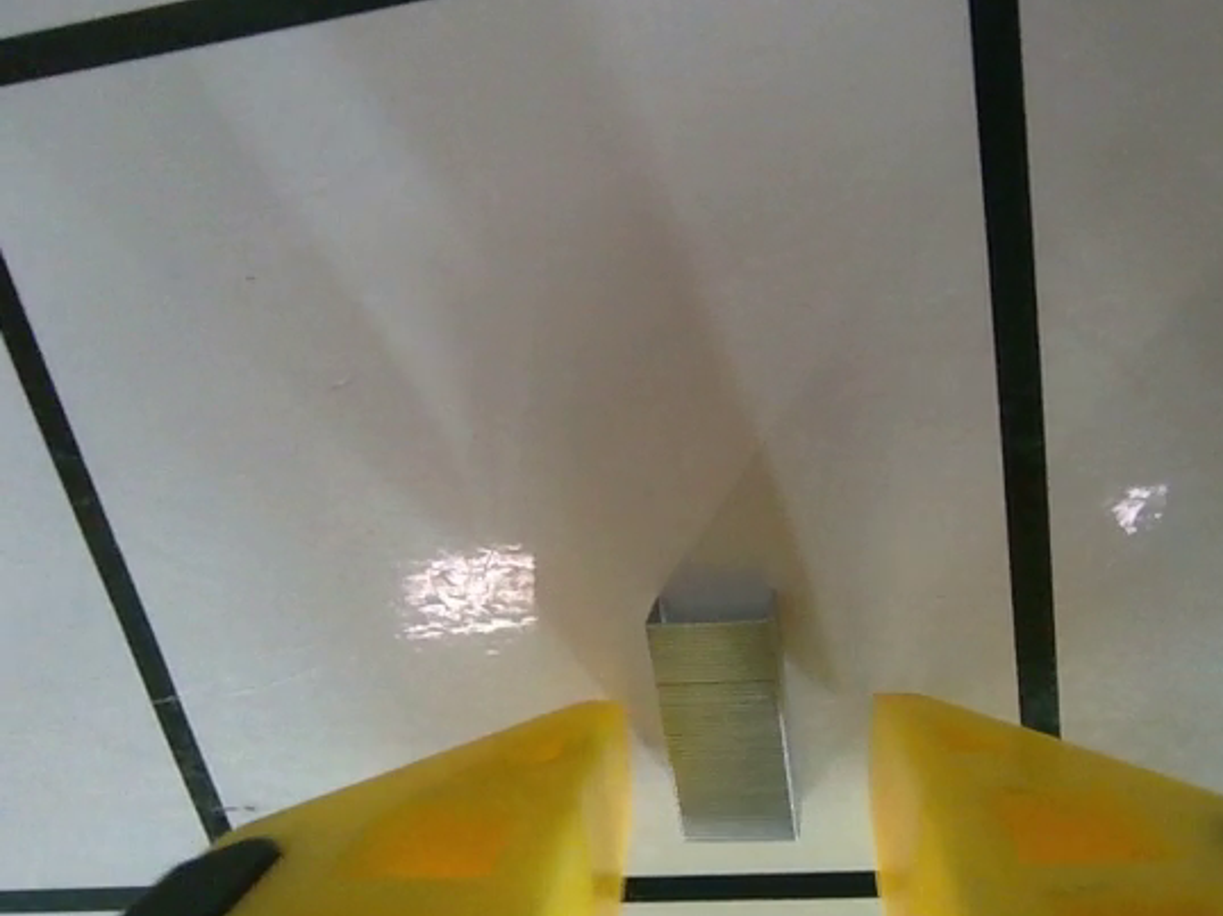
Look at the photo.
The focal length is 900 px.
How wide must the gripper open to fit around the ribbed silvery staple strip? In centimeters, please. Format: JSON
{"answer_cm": 1.3}

